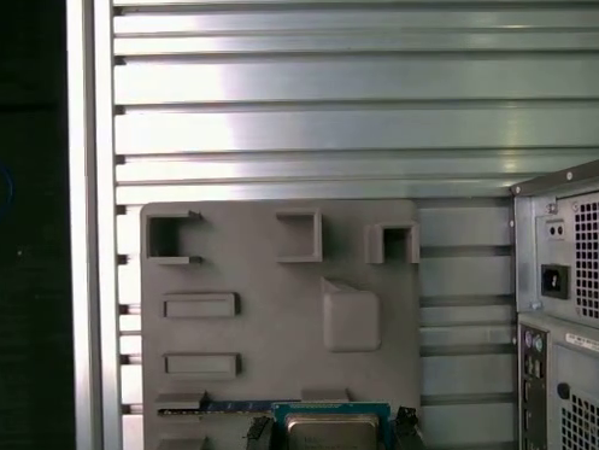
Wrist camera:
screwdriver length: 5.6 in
Query: Are the camera and pixel (587, 282) less than 20 inches apart? Return a boolean.
Result: true
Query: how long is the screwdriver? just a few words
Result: 5.6 inches
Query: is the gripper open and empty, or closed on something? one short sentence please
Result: it's closed on a green-edged chip with a metal lid.
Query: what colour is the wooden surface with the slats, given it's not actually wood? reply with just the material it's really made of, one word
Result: metal
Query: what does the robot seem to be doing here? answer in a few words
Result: handling a computer processor chip
